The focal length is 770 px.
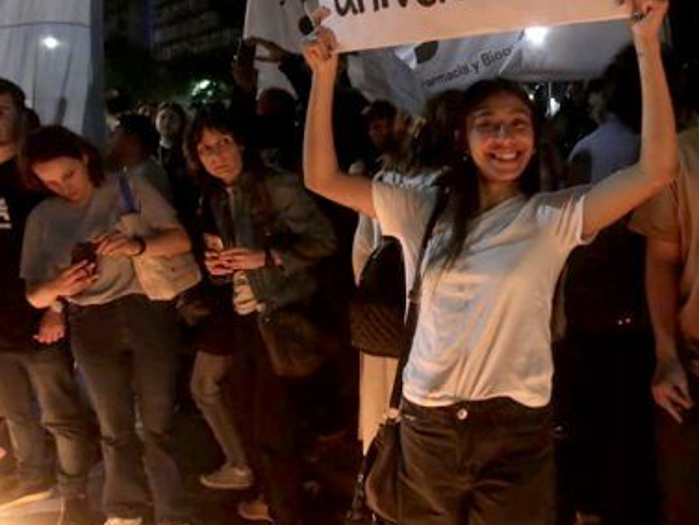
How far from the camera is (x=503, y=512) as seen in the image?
94.5 inches

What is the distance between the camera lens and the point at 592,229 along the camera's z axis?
2.35m

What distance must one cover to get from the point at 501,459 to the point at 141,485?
288 cm

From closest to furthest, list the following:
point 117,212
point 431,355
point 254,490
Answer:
point 431,355 < point 117,212 < point 254,490

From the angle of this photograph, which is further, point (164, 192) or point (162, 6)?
point (162, 6)

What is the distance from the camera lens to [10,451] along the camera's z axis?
5.75m

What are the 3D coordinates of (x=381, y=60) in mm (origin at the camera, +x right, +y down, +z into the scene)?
(270, -1677, 6284)

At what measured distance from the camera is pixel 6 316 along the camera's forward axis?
471 cm

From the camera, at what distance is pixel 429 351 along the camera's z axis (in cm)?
248

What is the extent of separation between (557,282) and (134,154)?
3.48 m

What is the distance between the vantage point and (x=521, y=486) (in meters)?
2.41

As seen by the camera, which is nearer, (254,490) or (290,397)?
(290,397)

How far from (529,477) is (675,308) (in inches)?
37.4

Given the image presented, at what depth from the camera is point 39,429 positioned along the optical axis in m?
5.21

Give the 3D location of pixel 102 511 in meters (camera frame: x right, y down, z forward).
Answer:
(-1.41, 1.45, 4.94)

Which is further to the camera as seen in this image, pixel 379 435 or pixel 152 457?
pixel 152 457

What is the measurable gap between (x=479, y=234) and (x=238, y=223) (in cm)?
187

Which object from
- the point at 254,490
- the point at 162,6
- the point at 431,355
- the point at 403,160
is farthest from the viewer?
the point at 162,6

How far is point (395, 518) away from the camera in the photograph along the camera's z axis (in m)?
2.62

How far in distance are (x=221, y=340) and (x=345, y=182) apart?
1.92m

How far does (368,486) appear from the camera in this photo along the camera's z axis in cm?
269

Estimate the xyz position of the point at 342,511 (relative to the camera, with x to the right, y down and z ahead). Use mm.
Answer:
(-19, 1494, 4830)

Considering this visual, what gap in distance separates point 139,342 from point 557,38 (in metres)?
4.26
